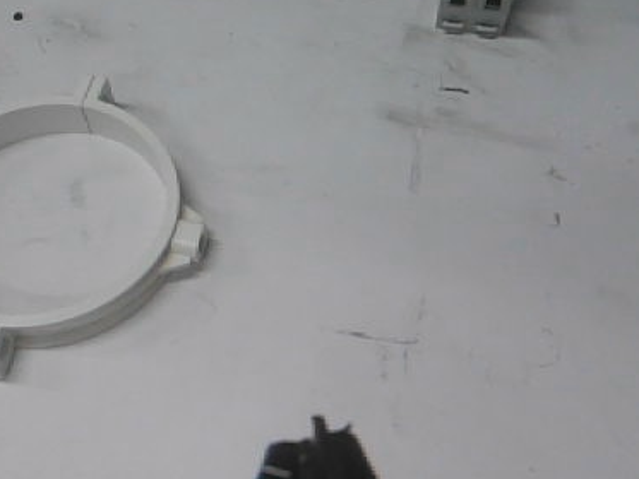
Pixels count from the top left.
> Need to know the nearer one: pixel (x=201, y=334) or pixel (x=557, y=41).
pixel (x=201, y=334)
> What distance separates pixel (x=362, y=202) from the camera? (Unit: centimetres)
roughly 39.9 cm
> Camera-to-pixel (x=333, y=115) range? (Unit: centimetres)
roughly 42.6 cm
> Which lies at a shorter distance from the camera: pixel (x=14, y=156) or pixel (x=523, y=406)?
pixel (x=523, y=406)
